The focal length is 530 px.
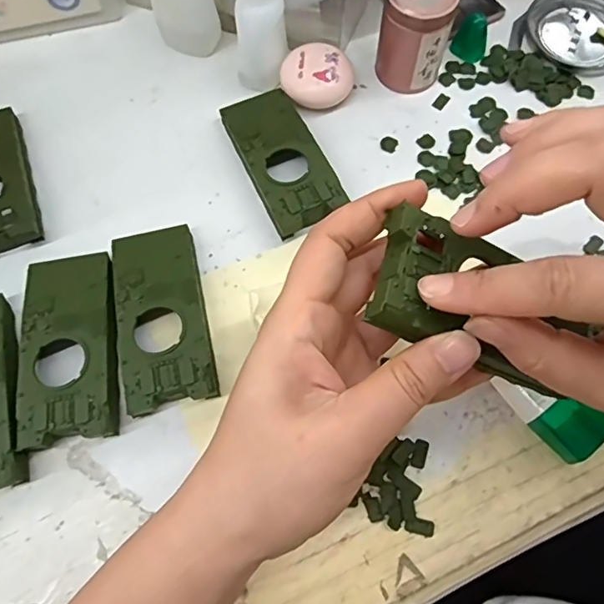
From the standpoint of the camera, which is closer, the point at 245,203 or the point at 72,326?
the point at 72,326

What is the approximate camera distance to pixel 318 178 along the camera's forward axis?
317 millimetres

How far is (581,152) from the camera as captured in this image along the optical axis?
14.7cm

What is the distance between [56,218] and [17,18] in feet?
0.531

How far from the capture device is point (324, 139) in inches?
13.72

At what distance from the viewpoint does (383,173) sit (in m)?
0.341

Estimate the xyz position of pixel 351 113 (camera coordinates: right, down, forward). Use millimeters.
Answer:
(34, -128, 355)

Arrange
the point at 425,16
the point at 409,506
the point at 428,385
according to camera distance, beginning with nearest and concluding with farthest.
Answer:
the point at 428,385, the point at 409,506, the point at 425,16

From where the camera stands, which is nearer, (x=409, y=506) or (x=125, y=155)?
(x=409, y=506)

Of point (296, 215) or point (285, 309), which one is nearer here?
point (285, 309)

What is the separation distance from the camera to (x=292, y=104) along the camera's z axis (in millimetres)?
346

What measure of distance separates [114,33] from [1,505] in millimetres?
322

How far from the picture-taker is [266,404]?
18.0 centimetres

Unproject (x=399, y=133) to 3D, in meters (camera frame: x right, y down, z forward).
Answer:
(0.066, -0.114, 0.351)

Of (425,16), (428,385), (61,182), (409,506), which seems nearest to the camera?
(428,385)

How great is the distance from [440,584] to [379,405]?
13.7cm

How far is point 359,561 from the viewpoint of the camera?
26.3cm

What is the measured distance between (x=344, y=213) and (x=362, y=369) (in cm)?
6.4

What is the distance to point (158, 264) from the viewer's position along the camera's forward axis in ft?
1.000

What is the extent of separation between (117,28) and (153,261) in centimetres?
20.7

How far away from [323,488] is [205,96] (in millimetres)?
285

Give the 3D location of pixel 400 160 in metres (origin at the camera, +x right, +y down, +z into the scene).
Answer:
(0.065, -0.093, 0.343)

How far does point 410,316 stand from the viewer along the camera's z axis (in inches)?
7.24
